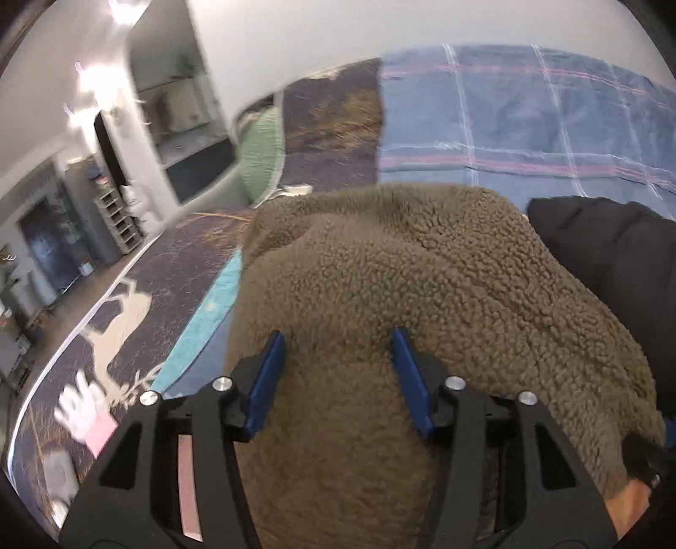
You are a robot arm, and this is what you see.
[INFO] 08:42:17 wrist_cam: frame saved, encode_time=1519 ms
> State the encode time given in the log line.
1519 ms
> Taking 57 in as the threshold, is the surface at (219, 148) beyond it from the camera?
yes
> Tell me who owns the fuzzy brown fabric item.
I can't tell from the photo who owns it.
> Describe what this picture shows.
A black gripper with blue-padded fingers is in front of a fuzzy brown fabric item, with patterned and checked textiles behind it and a room on the left.
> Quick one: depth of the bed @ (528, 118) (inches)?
18.1
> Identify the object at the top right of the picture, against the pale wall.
It is a blue cloth with a checked pattern of white and pink lines.
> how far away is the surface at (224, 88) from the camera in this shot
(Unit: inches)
40.7
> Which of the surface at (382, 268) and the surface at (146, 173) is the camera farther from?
surface at (146, 173)
